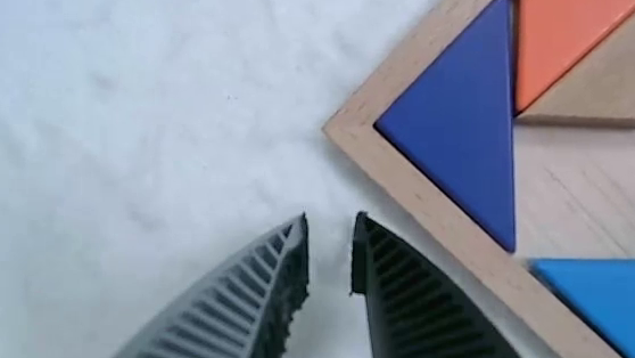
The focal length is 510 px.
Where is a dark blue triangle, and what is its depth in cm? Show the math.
Location: (461, 119)
Opposite edges: (377, 120), (512, 119)
Apparent size = √((512 − 377)² + (120 − 119)²) = 135 px
Actual size ≈ 3.3 cm
Depth = focal length × actual size / apparent size = 510 × 3.3 / 135 = 12.5 cm
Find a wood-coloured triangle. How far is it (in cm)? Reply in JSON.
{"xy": [610, 87], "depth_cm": 12.4}
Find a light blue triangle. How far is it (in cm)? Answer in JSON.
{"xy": [627, 307], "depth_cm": 12.3}
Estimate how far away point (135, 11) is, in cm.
15.1
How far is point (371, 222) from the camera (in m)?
0.12
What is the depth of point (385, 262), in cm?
10.9
